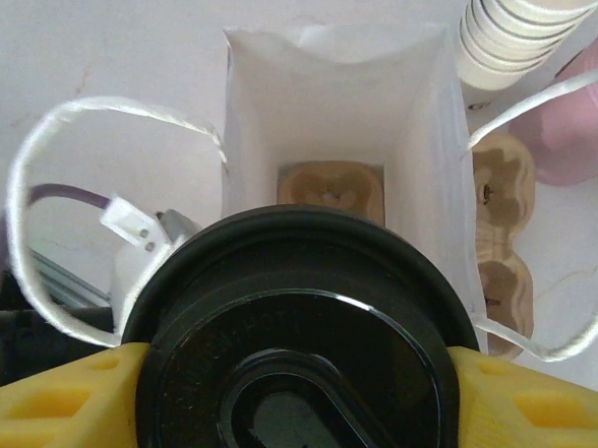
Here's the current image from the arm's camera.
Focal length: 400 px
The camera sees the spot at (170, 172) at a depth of 469 mm.
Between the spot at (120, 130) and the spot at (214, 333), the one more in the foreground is the spot at (214, 333).
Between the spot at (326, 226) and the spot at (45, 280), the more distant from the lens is the spot at (45, 280).
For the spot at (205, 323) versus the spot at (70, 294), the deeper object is the spot at (70, 294).
